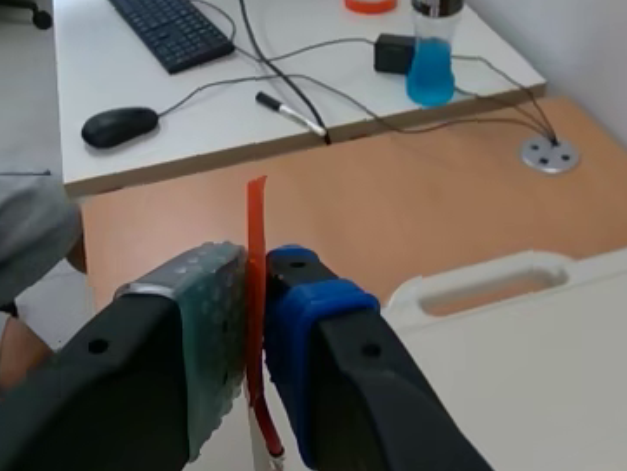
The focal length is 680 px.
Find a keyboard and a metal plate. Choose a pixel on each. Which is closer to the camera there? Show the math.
Keyboard: at (181, 37), depth ~ 107.6 cm
Metal plate: at (544, 155), depth ~ 87.2 cm
Comparison: 87.2 < 107.6
Closer to the camera: metal plate
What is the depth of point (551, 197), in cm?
81.7
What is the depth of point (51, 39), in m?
2.552
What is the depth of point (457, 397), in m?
0.388
